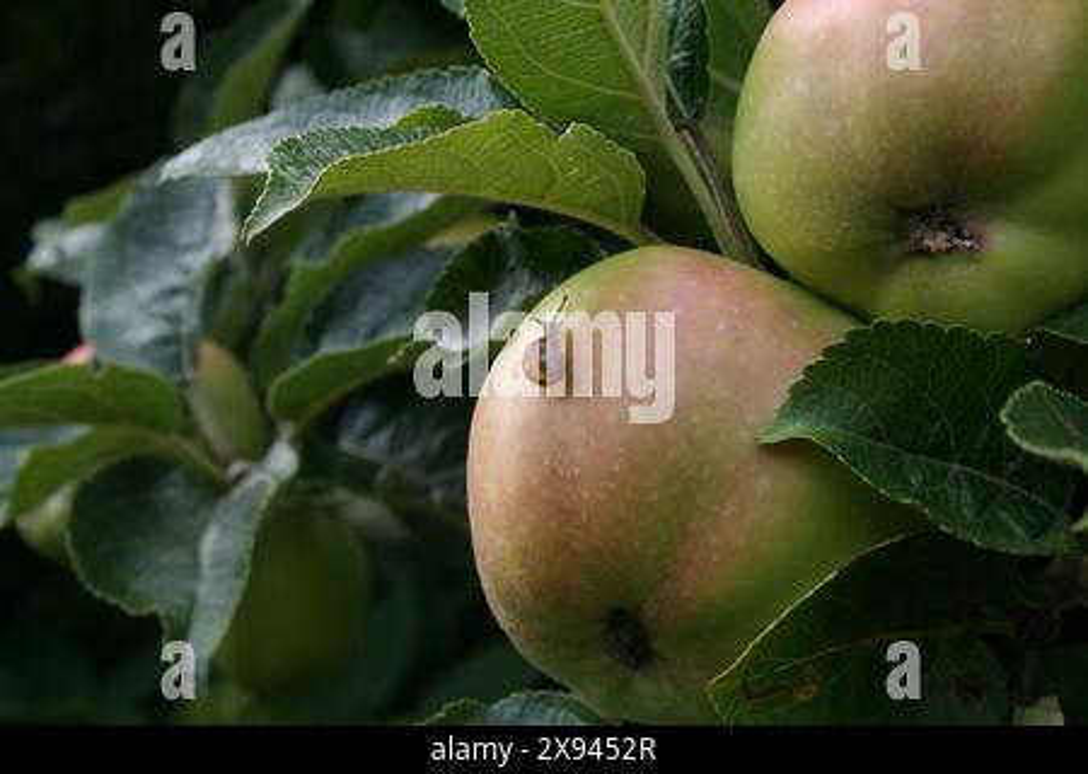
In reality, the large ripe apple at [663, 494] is 0.073 m wide.
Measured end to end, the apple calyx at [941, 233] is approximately 0.012 m.
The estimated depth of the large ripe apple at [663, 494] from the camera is 0.476 m.
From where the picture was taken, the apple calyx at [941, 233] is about 0.486 m away.
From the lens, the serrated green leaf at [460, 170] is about 0.498 m away.
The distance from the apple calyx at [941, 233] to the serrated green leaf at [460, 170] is 0.080 m.
